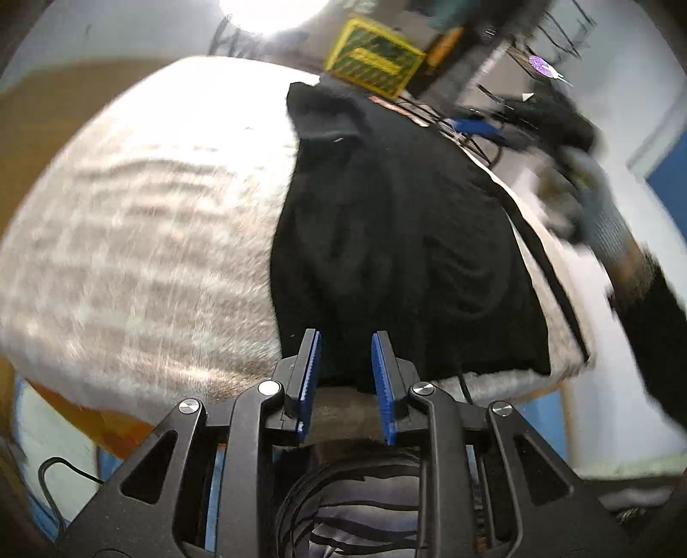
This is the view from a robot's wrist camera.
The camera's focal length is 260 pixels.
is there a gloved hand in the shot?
Yes, on the right
The plaid blanket at (129, 241) and the spot at (366, 113): which of them is farther from the lens?
the spot at (366, 113)
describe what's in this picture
A wide-angle view past a gripper's two dark jaws with blue pads shows a black cloth item spread on a pale, faintly checked covering, with a gloved hand blurred at right and a yellow-and-green item near a bright light at the top.
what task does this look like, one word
Folding
